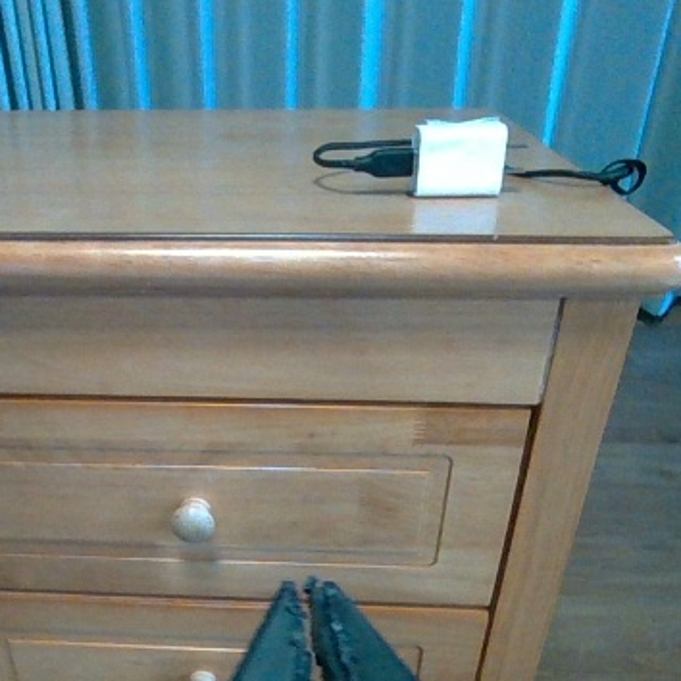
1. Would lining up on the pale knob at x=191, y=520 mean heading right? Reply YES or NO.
NO
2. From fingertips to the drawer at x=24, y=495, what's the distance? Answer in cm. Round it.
38 cm
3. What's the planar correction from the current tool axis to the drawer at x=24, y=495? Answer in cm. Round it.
Left by 13 cm and down by 19 cm
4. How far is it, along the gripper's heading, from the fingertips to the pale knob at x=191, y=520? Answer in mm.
277 mm
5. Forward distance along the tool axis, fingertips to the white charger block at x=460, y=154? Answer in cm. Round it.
36 cm
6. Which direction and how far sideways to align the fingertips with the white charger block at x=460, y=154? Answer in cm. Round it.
Right by 12 cm
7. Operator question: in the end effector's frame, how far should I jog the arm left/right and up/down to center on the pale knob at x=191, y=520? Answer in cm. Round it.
Left by 3 cm and down by 19 cm
